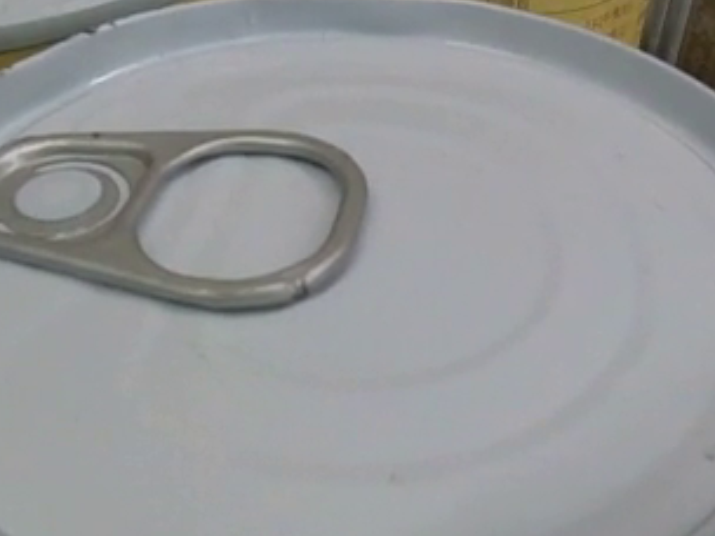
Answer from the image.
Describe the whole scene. A close-up shows a pale grey metal lid with a raised rim and a silver pull tab on the left. Faint curved ridges run across the lid's surface. Some yellowish items with printing are partly visible behind it at the top.
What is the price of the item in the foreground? The photo doesn't show a price, so I can't tell.
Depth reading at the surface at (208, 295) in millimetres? The depth is 65 mm.
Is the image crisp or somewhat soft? It is somewhat soft, with little fine detail.
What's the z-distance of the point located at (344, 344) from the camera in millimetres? I'd say 62 mm.
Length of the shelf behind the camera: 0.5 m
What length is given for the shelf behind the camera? 0.5 m
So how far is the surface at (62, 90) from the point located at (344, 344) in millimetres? I get 40 mm.
